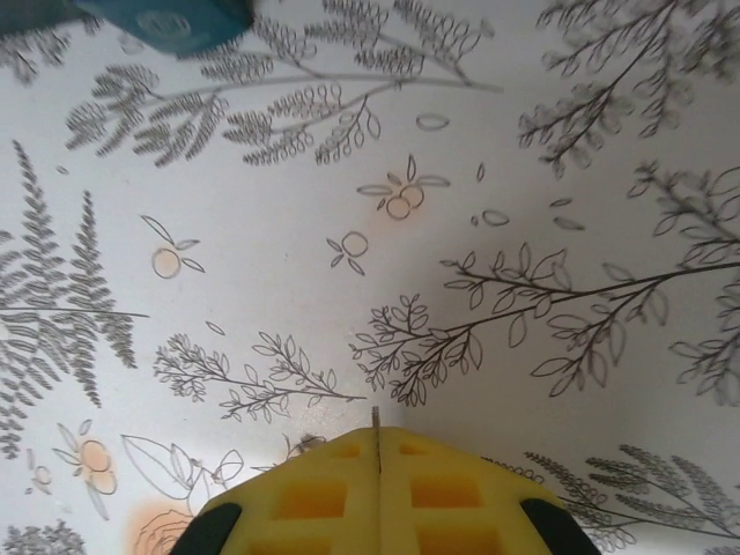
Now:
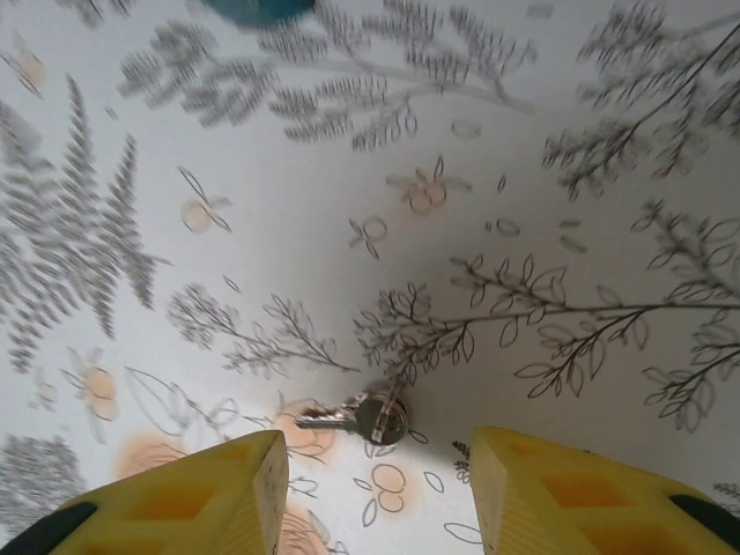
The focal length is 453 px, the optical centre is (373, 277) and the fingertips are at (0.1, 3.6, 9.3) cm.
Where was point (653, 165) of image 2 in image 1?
[639, 125]
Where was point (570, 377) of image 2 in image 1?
[592, 367]
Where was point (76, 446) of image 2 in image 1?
[80, 528]
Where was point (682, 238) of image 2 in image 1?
[685, 197]
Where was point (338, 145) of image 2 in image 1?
[300, 161]
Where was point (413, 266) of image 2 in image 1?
[402, 276]
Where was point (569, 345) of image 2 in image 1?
[584, 332]
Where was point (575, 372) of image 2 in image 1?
[596, 361]
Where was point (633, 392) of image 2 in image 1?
[663, 372]
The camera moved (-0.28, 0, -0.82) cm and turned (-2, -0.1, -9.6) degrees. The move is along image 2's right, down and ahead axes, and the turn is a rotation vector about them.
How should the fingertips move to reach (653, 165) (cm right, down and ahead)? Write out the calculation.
Match in image 1: (639, 125)
Lens distortion: small
With the camera's turn undone = (639, 125) rotated by (2, 0.1, 9.6) degrees = (666, 154)
Parallax in x = 666 - 653 = 13 px
Pixels from centre = 666 - 373 = 293 px
Depth = (focal length * move right - pixels from centre * move ahead) / parallax = (453 * (-0.28) - 293 * (-0.82)) / 13 = (-126.84 - (-240.26)) / 13 = 113.42 / 13 = 8.7 cm
Right of the camera = (x - centre x) * depth / focal length = (653 - 373) * 8.7 / 453 = 5.4 cm
Down from the camera = (y - centre y) * depth / focal length = (165 - 277) * 8.7 / 453 = -2.2 cm
From the fingertips = (right, down, depth) - fingertips = (5.4, -2.2, 8.7) - (0.1, 3.6, 9.3) = (5.3, -5.8, -0.6) cm
Between the fingers? no
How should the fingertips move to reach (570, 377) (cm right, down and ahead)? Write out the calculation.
Match in image 1: (592, 367)
Lens distortion: small
With the camera's turn undone = (592, 367) rotated by (2, 0.1, 9.6) degrees = (575, 386)
Parallax in y = 386 - 377 = 9 px, too small to triangulate
Depth ≈ 9.9 cm
Right of the camera = (x - centre x) * depth / focal length = (570 - 373) * 9.9 / 453 = 4.3 cm
Down from the camera = (y - centre y) * depth / focal length = (377 - 277) * 9.9 / 453 = 2.2 cm
From the fingertips = (right, down, depth) - fingertips = (4.3, 2.2, 9.9) - (0.1, 3.6, 9.3) = (4.2, -1.4, 0.6) cm
Between the fingers? maybe
